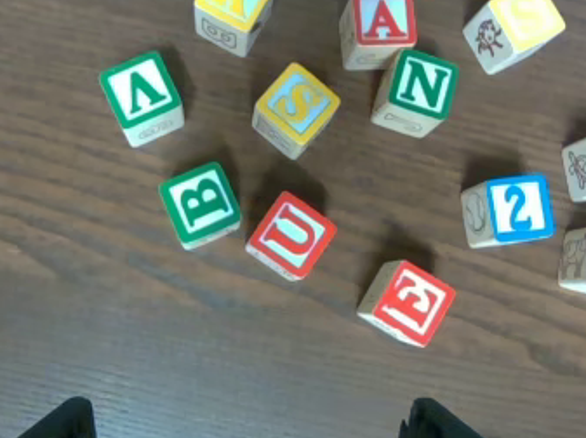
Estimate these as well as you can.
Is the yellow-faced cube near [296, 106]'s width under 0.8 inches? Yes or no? No.
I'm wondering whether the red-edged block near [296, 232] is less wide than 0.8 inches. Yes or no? No.
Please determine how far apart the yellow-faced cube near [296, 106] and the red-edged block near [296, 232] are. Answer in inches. Approximately 2.3 inches.
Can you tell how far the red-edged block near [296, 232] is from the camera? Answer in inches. Approximately 10.1 inches.
